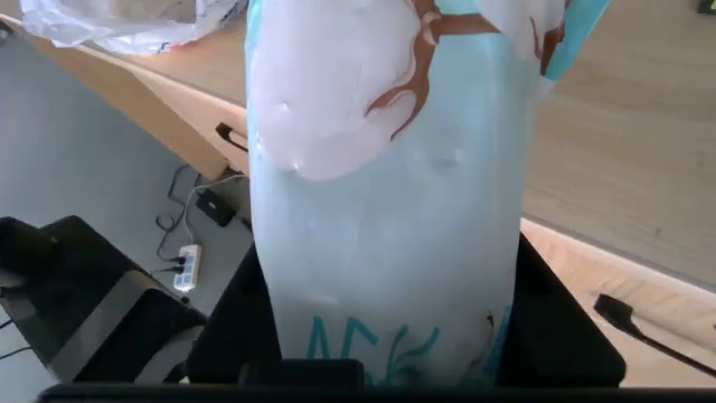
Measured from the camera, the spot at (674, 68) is 24.6 cm away.
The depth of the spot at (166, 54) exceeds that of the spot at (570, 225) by 17.9 cm.
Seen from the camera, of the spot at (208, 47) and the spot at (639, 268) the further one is the spot at (208, 47).
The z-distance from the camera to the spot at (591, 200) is 23.3 cm.
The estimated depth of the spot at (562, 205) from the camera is 23.8 cm.
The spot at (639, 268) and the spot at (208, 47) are 42.5 cm apart.
